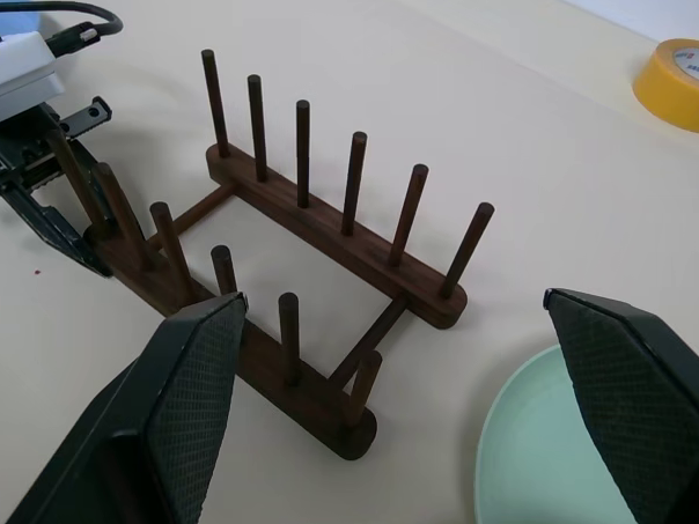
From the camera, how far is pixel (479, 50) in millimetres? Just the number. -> 461
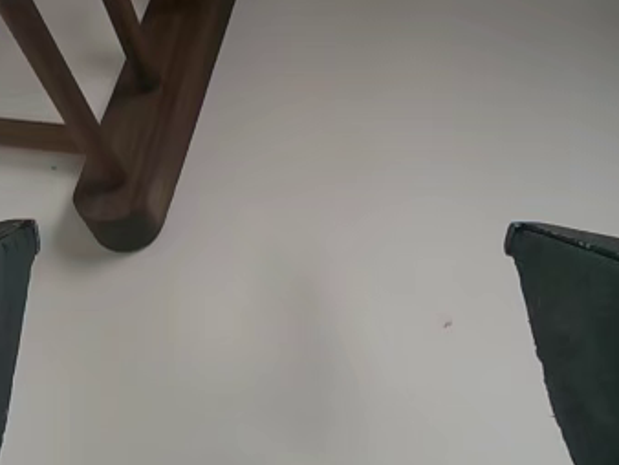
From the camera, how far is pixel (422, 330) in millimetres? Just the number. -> 179
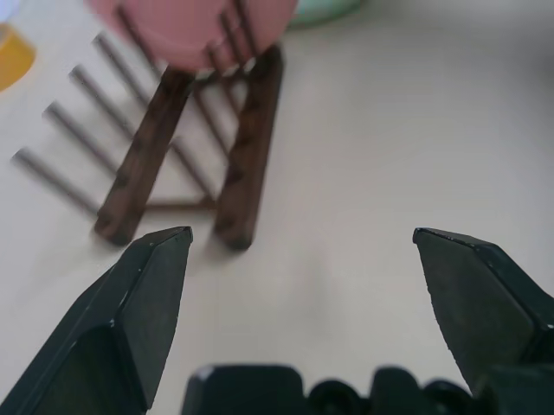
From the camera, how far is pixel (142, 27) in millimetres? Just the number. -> 257
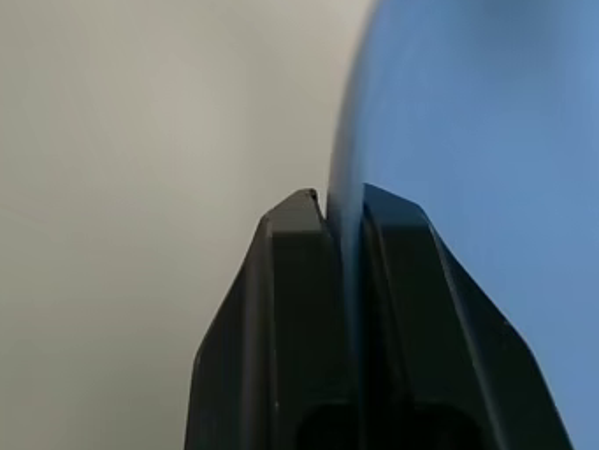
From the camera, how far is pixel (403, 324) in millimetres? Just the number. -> 70
